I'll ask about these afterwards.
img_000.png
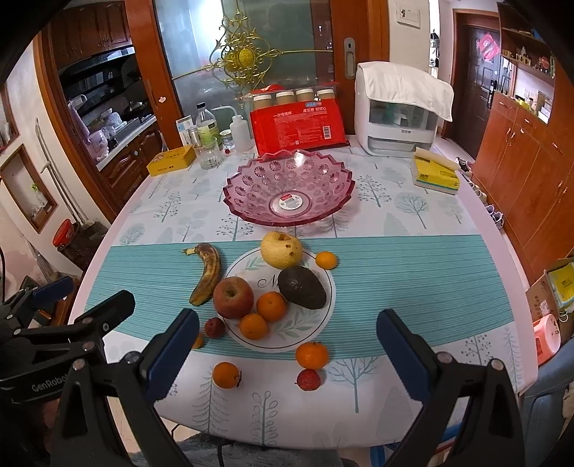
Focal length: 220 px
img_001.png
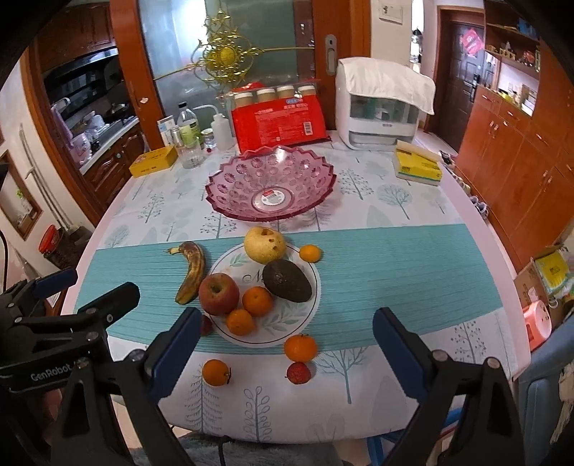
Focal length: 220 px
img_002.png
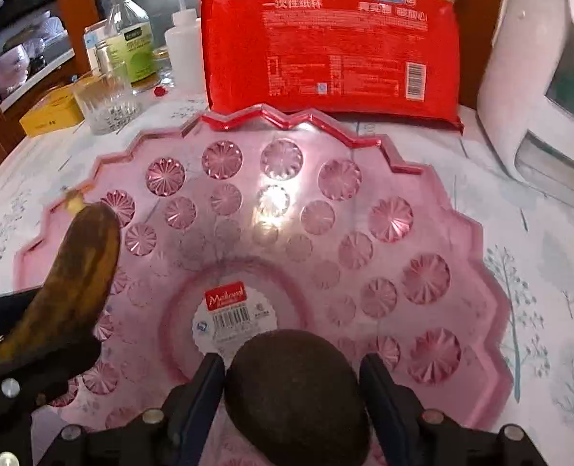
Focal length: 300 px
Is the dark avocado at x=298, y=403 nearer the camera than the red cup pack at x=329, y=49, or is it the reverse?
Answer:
the dark avocado
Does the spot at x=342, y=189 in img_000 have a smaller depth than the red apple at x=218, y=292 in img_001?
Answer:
no
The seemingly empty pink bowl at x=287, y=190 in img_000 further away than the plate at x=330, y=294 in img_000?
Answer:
yes
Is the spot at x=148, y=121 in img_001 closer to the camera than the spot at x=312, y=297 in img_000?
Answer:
no
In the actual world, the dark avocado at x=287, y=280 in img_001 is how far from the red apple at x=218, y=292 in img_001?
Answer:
10.3 cm
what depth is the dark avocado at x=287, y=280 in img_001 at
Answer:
32.4 cm
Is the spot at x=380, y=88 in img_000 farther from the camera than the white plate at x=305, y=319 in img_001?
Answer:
yes
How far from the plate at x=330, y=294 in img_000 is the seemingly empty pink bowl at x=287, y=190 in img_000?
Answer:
28.7 cm
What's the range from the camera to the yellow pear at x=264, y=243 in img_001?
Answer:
34.9 cm
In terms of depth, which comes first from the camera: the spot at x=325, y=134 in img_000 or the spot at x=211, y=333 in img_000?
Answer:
the spot at x=211, y=333 in img_000
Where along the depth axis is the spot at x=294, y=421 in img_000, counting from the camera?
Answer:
23.1 cm
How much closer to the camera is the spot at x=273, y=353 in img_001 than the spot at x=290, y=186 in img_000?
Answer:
23.7 cm
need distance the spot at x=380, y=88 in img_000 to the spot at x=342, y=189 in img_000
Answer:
31.6 cm
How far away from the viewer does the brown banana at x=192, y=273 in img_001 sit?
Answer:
35.4 cm
